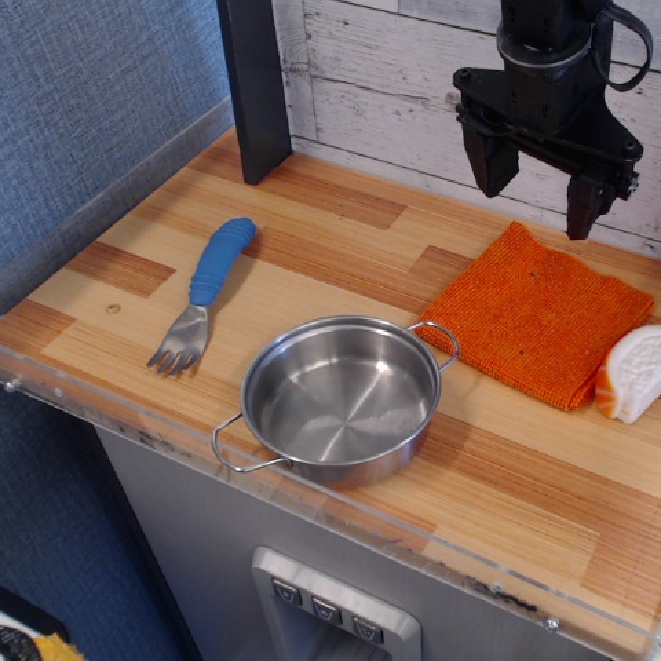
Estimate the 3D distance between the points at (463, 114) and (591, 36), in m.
0.09
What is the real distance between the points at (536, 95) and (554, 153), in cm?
4.0
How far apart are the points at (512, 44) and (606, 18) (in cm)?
4.6
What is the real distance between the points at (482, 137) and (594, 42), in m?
0.07
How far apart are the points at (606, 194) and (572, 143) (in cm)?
3.4
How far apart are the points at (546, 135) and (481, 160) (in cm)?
5.2
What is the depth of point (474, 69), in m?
0.41
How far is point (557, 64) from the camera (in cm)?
34.3
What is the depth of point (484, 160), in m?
0.43
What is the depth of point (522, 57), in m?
0.35
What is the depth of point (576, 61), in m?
0.35
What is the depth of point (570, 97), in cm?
37.3
